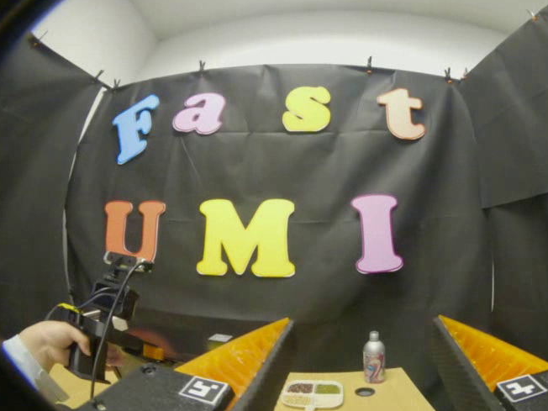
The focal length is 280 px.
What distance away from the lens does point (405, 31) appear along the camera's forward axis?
1.167 metres

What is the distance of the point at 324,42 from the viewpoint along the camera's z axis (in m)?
1.163

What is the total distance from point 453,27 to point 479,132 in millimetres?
1234

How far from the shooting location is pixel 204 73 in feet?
3.595

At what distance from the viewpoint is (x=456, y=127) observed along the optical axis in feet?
2.774

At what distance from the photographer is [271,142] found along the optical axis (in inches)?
38.82

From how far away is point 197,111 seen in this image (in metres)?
1.056

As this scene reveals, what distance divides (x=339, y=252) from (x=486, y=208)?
560 mm

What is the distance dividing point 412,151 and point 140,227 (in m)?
1.076

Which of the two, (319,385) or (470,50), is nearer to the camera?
(319,385)

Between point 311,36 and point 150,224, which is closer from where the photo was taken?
point 150,224

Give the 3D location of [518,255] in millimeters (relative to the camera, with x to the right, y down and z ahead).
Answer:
(713, 170, 548)

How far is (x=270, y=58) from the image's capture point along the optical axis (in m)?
1.131

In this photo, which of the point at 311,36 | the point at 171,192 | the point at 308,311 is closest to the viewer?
the point at 308,311

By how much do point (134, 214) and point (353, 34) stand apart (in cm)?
147.0

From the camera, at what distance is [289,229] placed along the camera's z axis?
0.900 meters

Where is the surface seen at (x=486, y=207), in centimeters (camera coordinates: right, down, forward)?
(72.3, 0.0, 72.4)

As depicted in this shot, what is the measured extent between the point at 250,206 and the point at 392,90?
77.6cm

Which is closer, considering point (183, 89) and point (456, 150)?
point (456, 150)

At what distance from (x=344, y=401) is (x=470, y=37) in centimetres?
221.1

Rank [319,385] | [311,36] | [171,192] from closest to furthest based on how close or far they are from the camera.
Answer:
1. [319,385]
2. [171,192]
3. [311,36]

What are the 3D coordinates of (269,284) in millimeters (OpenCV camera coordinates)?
(-26, 293, 867)

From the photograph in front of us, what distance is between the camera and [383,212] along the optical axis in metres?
0.848
